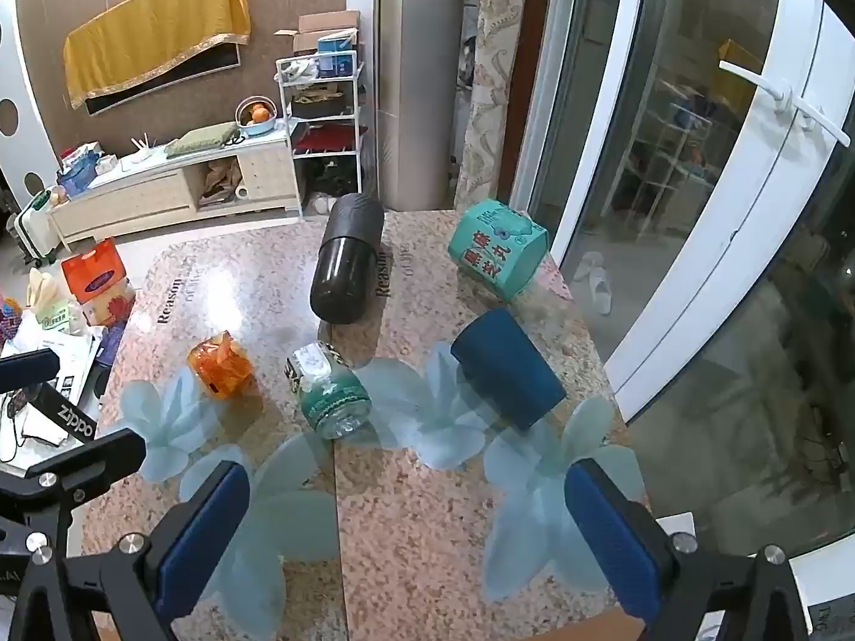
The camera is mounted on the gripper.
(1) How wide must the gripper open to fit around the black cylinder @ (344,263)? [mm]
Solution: Somewhere near 76mm.
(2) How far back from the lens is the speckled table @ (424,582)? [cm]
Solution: Depth: 29.5cm.
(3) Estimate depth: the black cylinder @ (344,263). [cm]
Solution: Looks like 42.0cm.
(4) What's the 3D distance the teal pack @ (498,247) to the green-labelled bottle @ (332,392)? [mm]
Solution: Approximately 248mm.
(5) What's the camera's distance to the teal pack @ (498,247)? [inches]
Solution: It's about 16.4in away.
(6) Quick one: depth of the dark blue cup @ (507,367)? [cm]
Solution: Somewhere near 35.5cm.
